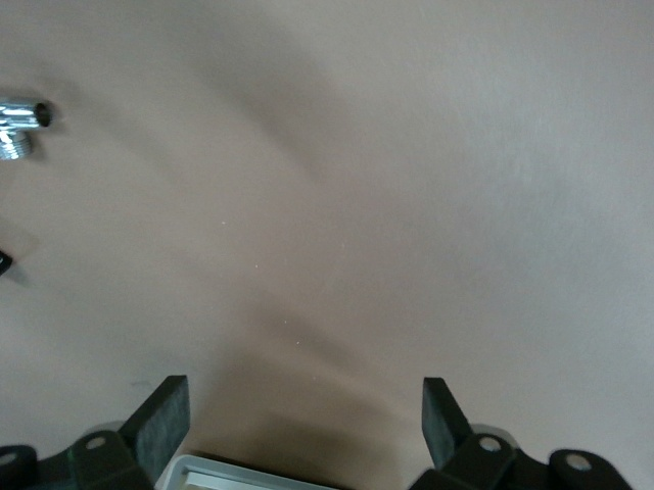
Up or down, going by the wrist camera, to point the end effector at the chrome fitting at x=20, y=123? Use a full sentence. In image space, the end effector points at the chrome fitting at x=20, y=123 after moving up.
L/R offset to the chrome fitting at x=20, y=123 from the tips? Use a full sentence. The TCP must translate sideways to align with the chrome fitting at x=20, y=123, by 178 mm left.
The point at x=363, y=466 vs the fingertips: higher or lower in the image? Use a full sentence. In the image, the point at x=363, y=466 appears lower than the fingertips.
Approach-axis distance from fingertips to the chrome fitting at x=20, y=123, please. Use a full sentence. Measured along the approach axis, the fingertips are short of the chrome fitting at x=20, y=123 by 86 mm.
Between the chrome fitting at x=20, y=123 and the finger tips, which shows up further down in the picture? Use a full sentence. The finger tips are further down in the picture.
